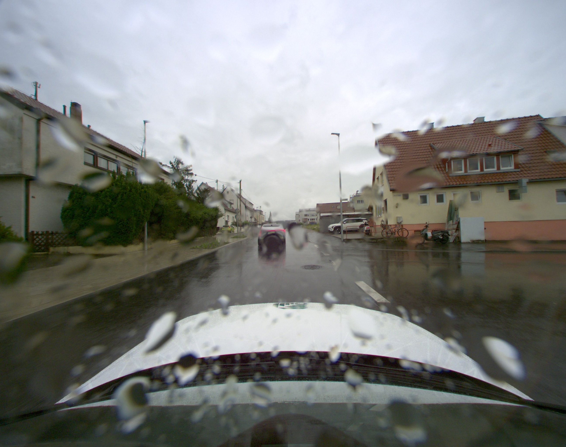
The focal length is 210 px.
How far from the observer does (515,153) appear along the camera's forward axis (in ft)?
47.8

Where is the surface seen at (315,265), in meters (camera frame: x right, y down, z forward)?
(1.00, 1.49, 7.31)

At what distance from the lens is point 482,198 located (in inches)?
570

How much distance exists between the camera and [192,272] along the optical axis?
1740cm

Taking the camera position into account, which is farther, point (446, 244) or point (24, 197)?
point (446, 244)

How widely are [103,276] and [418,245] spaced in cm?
1729

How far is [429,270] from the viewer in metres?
15.0

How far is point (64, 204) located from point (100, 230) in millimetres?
2334

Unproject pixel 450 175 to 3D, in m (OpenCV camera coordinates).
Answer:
(11.74, -3.31, 15.18)

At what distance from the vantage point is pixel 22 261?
708 centimetres

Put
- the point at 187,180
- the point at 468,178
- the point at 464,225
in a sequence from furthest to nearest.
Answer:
the point at 187,180 → the point at 468,178 → the point at 464,225

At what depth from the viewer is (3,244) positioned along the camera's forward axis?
6670 mm

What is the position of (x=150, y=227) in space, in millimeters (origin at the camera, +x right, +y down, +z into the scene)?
(-9187, 382, 14316)

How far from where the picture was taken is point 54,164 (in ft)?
35.9

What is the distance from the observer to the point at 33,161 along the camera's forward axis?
1002 centimetres

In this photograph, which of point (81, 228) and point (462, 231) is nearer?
point (81, 228)

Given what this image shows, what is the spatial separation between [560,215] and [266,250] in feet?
62.0

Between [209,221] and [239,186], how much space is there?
16.9m

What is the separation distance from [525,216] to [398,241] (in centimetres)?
826

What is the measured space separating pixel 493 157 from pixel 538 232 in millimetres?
5618

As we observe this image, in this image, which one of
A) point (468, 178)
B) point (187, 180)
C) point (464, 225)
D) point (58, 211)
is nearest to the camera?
point (58, 211)

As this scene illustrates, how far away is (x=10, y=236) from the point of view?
712 centimetres

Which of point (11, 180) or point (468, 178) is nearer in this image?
point (11, 180)
